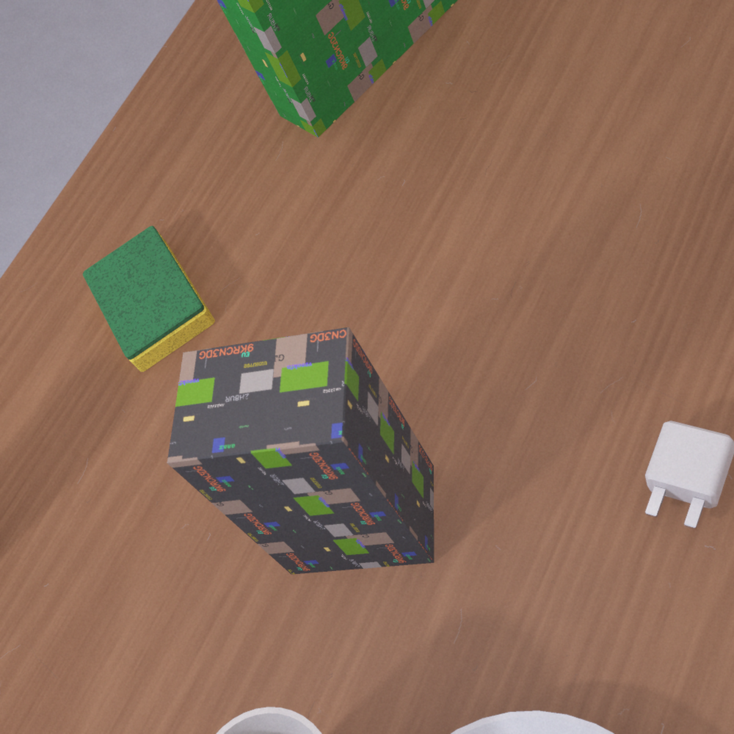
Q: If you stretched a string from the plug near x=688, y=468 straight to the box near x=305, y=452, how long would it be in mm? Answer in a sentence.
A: Measured point to point, the plug near x=688, y=468 and the box near x=305, y=452 are 225 millimetres apart.
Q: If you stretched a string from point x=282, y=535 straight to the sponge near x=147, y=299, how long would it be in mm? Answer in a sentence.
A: Measured point to point, point x=282, y=535 and the sponge near x=147, y=299 are 264 millimetres apart.
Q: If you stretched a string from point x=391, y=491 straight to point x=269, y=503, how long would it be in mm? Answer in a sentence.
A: Measured point to point, point x=391, y=491 and point x=269, y=503 are 66 millimetres apart.
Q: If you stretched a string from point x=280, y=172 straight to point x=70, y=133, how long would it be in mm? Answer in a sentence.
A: Measured point to point, point x=280, y=172 and point x=70, y=133 are 1483 millimetres apart.
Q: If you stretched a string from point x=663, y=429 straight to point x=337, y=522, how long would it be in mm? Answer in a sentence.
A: Measured point to point, point x=663, y=429 and point x=337, y=522 are 196 millimetres apart.
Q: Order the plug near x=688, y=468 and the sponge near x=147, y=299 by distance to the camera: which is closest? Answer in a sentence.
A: From the camera's viewpoint, the closer of the plug near x=688, y=468 and the sponge near x=147, y=299 is the plug.
